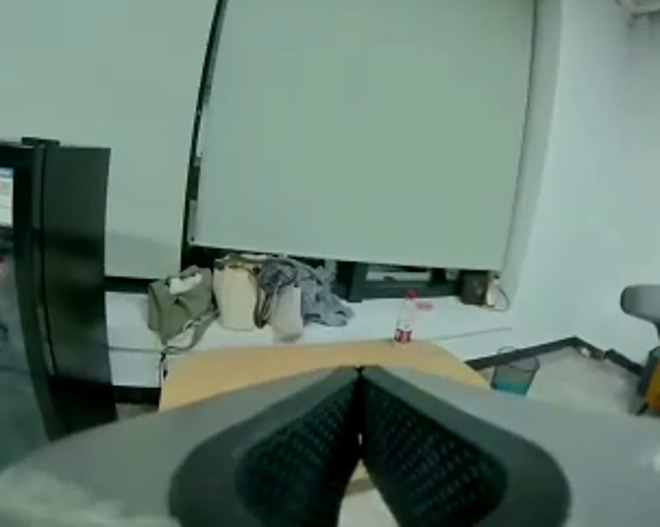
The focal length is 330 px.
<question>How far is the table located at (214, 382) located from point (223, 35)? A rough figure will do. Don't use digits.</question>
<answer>One thousand two hundred seventy-eight millimetres</answer>
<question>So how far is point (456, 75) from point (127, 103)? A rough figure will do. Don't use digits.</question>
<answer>One thousand five hundred twenty-seven millimetres</answer>
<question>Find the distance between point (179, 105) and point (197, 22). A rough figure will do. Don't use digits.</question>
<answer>Three hundred forty-five millimetres</answer>
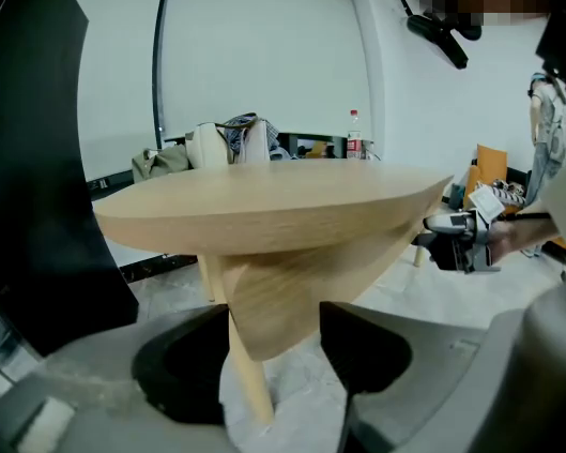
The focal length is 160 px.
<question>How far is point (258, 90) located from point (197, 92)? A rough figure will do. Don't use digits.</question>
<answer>Three hundred sixty-four millimetres</answer>
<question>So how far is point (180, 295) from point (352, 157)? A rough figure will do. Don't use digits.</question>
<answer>Nine hundred forty-two millimetres</answer>
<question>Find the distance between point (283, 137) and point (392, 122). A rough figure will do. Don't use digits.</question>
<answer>One thousand one hundred eighty millimetres</answer>
